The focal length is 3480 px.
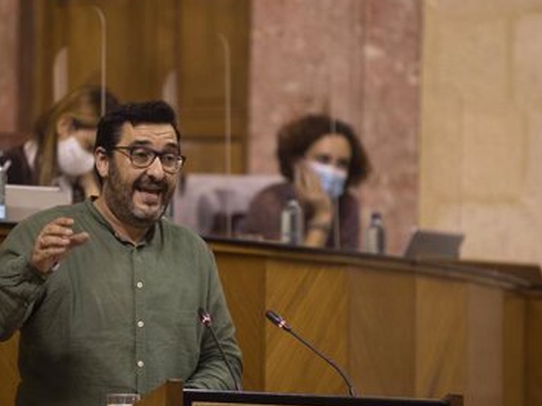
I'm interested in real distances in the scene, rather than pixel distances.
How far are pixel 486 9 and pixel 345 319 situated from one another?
20.1 ft

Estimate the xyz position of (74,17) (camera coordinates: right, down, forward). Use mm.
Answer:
(-987, -930, 17418)

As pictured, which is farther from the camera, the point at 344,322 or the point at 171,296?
the point at 344,322

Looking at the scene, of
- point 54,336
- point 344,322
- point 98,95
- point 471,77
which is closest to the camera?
point 54,336

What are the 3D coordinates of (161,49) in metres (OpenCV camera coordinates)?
(-0.55, -0.77, 17.54)

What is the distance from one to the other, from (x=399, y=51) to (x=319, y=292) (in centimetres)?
629

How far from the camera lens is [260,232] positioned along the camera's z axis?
45.1 ft

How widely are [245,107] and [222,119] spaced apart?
9.6 inches

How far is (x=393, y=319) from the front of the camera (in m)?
11.1

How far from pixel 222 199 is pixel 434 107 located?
2.84 metres

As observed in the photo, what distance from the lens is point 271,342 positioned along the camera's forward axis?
1014cm

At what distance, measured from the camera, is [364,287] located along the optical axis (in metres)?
10.8

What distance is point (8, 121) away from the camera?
16.8 metres

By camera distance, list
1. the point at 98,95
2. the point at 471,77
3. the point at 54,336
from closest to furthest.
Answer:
the point at 54,336 < the point at 98,95 < the point at 471,77

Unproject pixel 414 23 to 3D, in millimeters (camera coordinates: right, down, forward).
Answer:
(688, -861, 16707)

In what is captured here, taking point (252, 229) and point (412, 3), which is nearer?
point (252, 229)

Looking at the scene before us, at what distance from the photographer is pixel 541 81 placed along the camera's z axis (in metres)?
16.3

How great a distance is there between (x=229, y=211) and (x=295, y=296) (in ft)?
12.1

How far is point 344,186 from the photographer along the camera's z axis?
14.4 meters

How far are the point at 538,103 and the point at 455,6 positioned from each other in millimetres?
694

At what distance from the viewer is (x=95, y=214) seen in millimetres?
7734

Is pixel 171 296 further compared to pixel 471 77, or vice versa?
pixel 471 77

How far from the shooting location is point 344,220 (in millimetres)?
14267
